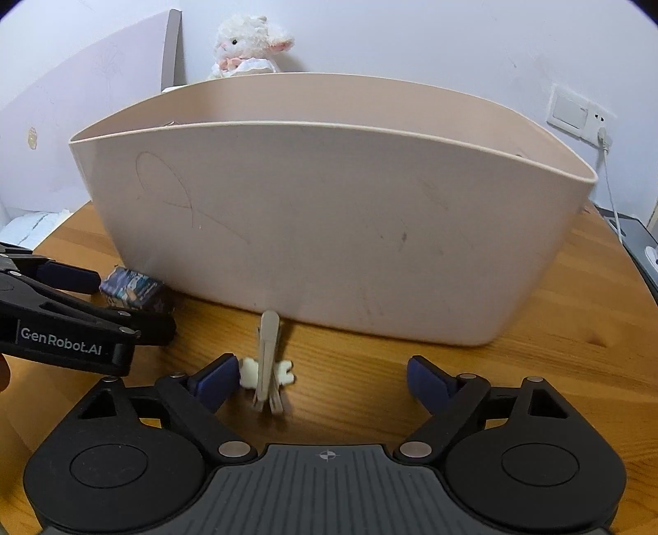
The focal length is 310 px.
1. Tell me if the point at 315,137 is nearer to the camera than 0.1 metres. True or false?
true
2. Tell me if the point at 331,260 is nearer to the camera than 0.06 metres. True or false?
false
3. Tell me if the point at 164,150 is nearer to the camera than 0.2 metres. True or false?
true
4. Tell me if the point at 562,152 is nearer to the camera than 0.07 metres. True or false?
false
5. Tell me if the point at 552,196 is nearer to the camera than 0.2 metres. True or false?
true
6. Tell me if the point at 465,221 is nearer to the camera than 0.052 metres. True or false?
false
